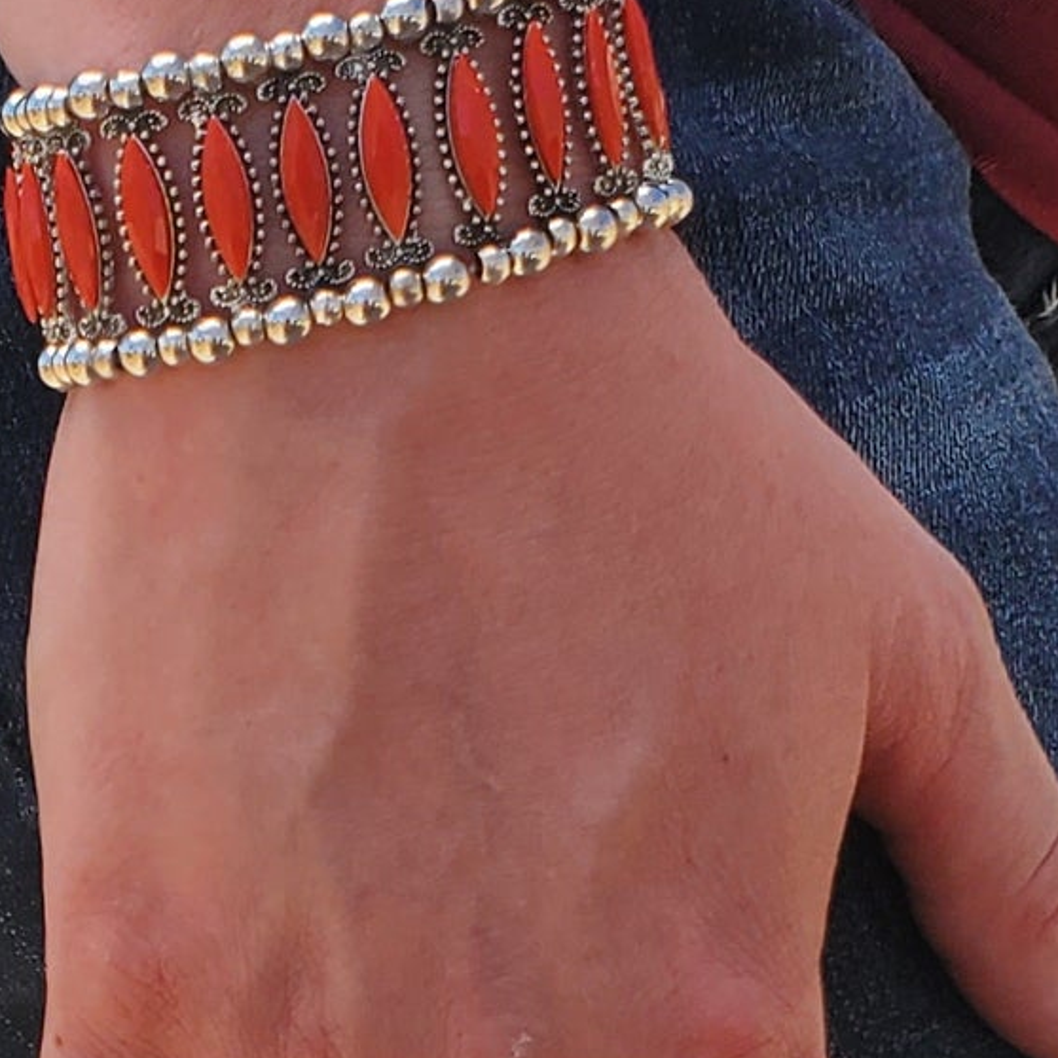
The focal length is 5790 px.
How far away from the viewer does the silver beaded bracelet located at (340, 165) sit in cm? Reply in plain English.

Roughly 60.0 centimeters.

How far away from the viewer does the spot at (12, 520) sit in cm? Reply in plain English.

Roughly 63.7 centimeters from the viewpoint.

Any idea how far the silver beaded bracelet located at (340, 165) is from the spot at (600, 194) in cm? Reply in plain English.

Around 2.9 centimeters.

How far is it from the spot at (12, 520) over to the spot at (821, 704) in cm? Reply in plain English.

They're about 9.3 centimeters apart.

